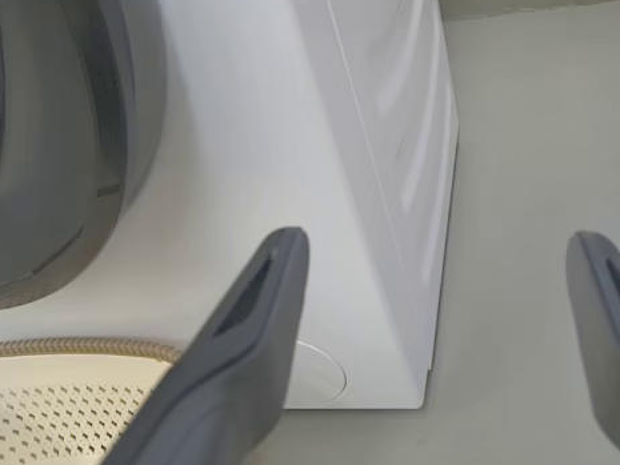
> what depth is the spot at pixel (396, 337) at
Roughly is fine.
It's about 46 cm away.
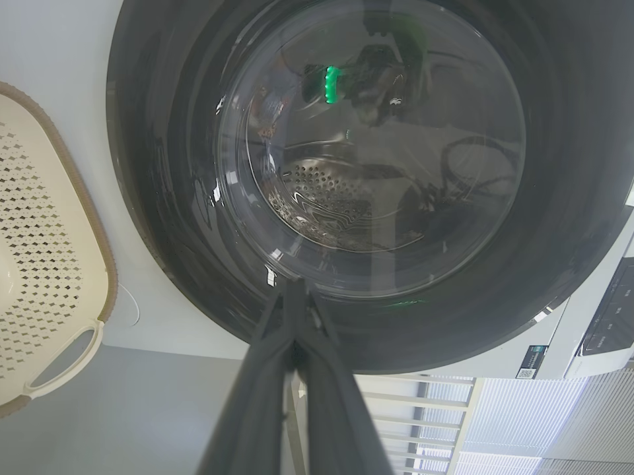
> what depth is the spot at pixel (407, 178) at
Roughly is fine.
It's about 32 cm away.
